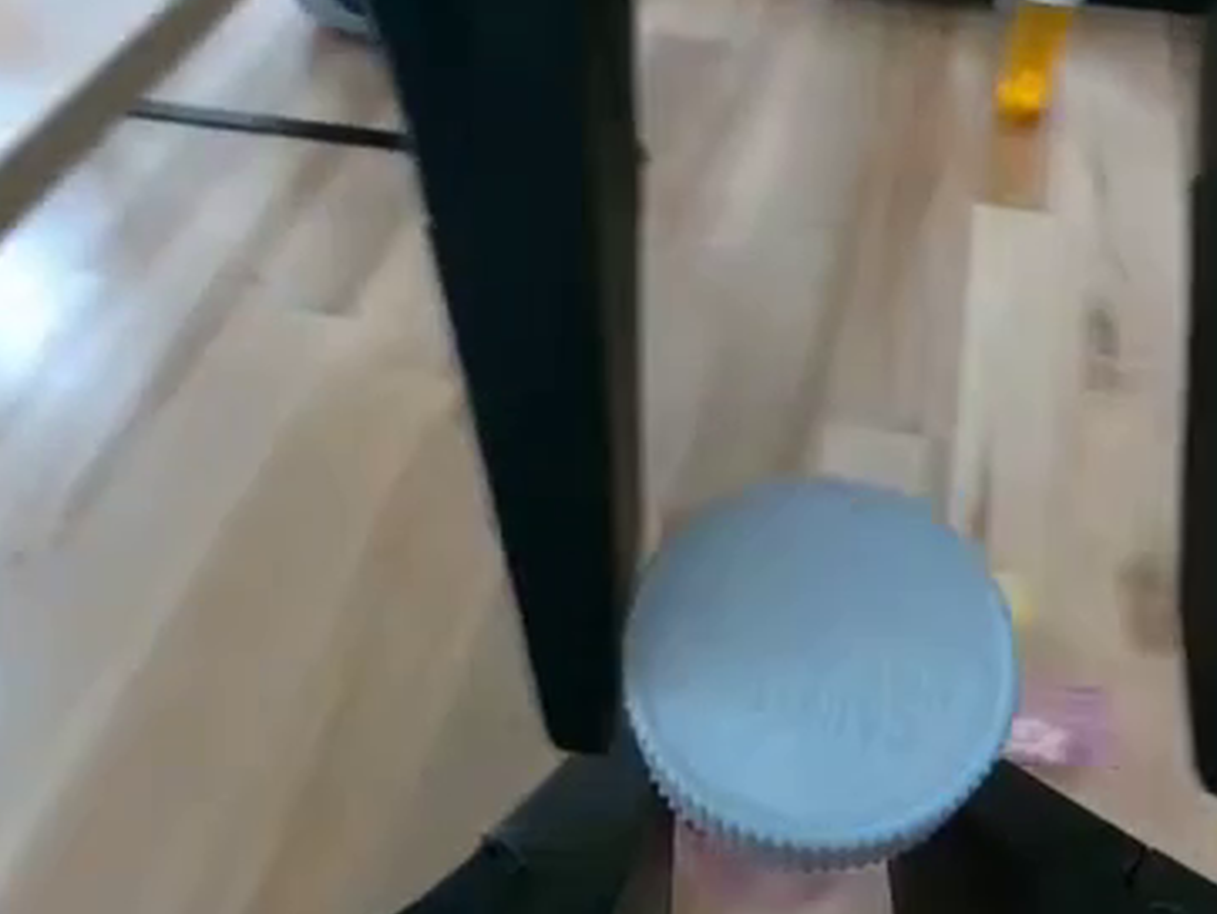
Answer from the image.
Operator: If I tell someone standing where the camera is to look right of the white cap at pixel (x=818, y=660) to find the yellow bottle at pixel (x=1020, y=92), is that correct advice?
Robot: yes
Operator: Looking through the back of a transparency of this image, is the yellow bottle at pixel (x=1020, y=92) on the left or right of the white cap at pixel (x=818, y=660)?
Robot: left
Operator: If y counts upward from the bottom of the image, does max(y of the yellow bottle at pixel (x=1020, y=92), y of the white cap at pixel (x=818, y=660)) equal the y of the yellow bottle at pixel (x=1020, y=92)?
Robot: yes
